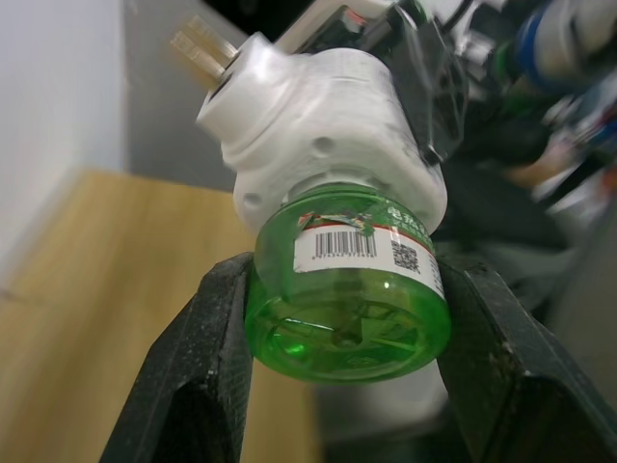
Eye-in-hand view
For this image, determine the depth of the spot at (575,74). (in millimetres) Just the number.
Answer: 261
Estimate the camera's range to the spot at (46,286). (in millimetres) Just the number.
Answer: 379
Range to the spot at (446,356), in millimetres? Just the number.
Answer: 79
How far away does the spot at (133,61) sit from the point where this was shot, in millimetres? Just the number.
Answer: 605
